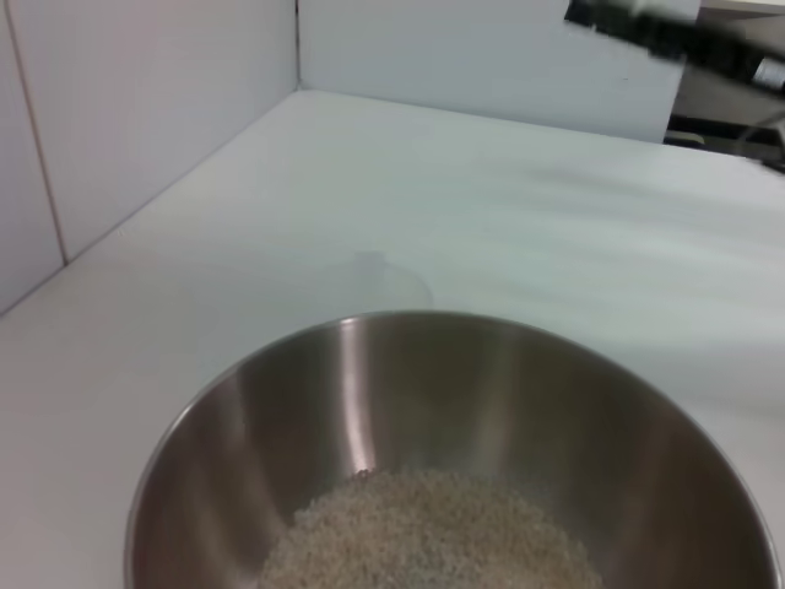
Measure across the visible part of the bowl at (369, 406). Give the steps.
Actual size ~ 22.2 cm
Edges: (156, 449), (718, 449)
Size in the image = 718 - 156 = 562 px
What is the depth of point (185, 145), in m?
0.65
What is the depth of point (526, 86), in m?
0.76
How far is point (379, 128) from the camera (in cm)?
75.4
